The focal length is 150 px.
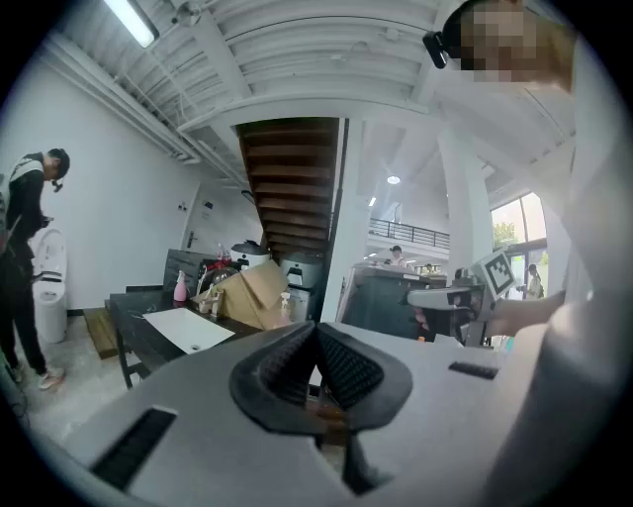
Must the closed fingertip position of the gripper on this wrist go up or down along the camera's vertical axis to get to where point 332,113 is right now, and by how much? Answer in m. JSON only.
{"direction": "up", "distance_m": 1.339}

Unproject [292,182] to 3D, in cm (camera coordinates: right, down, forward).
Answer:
(-32.2, -98.7, 206.5)

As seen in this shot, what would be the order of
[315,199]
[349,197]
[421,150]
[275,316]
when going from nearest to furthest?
[275,316]
[349,197]
[421,150]
[315,199]

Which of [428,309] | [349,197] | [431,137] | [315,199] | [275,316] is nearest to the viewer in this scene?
[428,309]

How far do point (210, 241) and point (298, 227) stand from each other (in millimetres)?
2077

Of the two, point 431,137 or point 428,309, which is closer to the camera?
point 428,309

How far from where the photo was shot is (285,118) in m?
1.356

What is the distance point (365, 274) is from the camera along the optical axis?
40.61 inches

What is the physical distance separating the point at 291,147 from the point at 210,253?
2855mm

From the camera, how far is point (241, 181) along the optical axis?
2758mm

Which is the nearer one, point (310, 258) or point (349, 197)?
point (349, 197)

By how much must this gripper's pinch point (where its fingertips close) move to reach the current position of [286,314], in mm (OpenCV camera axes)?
(-143, 257, 569)

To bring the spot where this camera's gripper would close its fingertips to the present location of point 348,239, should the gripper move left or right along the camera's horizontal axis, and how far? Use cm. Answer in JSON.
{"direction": "right", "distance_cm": 22.1}

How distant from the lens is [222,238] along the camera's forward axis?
10.938 feet

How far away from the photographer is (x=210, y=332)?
64.9 cm

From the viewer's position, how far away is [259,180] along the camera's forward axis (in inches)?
83.49

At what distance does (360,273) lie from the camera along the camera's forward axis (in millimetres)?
1072

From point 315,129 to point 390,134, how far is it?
2.828 ft

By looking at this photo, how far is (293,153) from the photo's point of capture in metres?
1.649

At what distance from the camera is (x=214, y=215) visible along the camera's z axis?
2.949 metres

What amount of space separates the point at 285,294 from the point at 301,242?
229.4 centimetres

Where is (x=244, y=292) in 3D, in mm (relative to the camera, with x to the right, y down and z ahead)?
(-388, 239, 774)

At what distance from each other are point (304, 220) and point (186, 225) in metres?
2.226

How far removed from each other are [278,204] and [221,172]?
1783 mm

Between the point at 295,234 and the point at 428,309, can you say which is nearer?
the point at 428,309

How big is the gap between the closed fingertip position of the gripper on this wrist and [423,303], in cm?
19.4

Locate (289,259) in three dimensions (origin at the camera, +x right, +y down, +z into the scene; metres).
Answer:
(-0.313, 0.124, 1.844)
